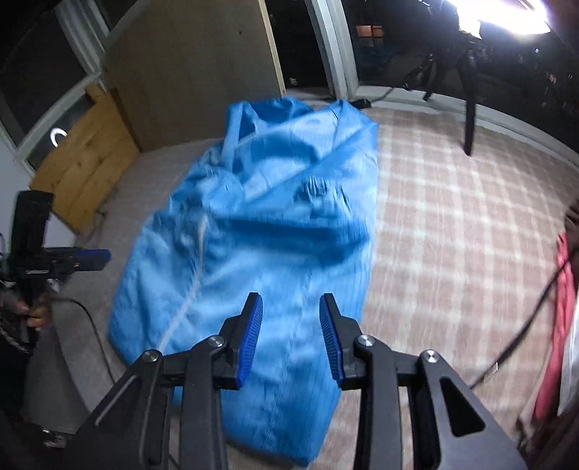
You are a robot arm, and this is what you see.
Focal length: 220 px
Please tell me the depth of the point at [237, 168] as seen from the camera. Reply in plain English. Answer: From the lens, the point at [237, 168] is about 26.8 centimetres away.
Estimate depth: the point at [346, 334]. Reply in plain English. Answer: The distance from the camera to the point at [346, 334] is 8.3 centimetres.
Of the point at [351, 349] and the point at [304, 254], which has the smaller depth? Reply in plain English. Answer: Of the point at [351, 349] and the point at [304, 254], the camera is closer to the point at [351, 349].
